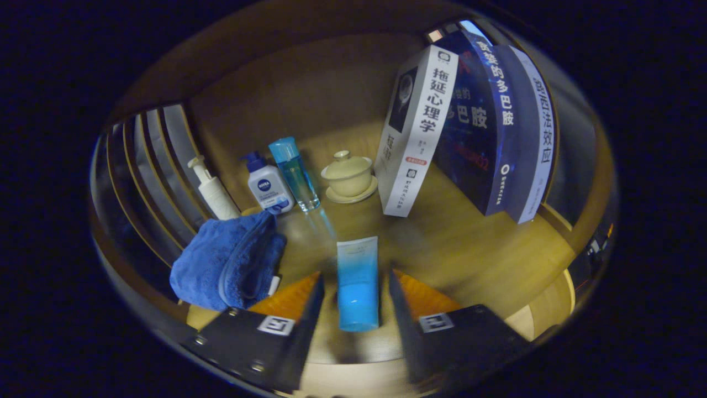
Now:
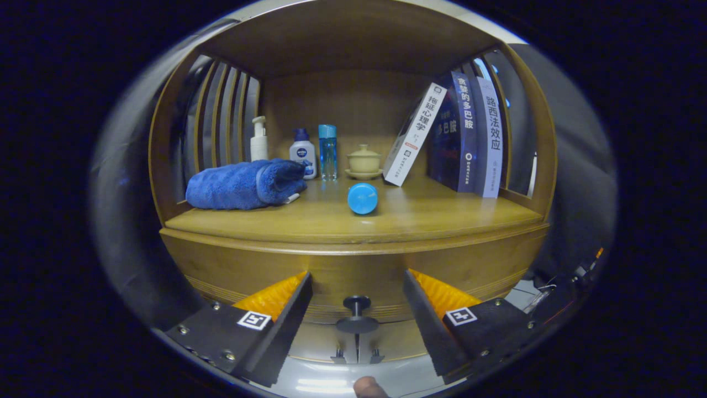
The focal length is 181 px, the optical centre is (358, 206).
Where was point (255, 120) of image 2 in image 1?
[192, 164]
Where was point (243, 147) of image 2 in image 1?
[196, 196]
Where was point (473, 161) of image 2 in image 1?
[509, 174]
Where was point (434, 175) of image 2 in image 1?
[446, 170]
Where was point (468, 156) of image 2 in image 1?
[505, 168]
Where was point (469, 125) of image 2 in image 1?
[509, 119]
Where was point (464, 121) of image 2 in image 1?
[501, 115]
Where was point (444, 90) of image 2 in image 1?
[454, 57]
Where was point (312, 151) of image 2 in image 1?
[276, 179]
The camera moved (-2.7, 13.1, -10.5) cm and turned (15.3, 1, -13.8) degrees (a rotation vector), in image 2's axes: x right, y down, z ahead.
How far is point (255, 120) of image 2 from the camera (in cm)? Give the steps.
In image 1: (192, 164)
Lens distortion: too large to triangulate
Depth by eye ≈ 31.6 cm
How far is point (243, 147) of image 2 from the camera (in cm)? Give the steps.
In image 1: (196, 196)
Lens distortion: too large to triangulate
Depth by eye ≈ 34.8 cm
